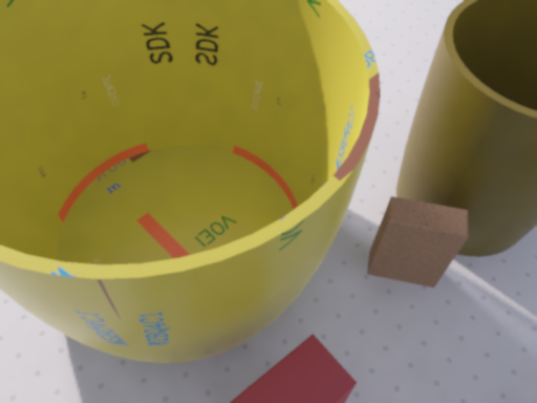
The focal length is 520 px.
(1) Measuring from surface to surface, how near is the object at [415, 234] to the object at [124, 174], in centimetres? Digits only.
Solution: 2.4
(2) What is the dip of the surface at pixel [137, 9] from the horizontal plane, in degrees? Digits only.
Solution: 88
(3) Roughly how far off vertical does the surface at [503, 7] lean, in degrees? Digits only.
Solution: 0
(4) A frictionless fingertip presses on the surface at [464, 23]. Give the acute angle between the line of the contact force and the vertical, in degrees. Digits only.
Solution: 90
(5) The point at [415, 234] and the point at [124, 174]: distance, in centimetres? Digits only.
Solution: 18.0
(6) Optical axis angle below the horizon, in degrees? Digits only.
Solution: 55
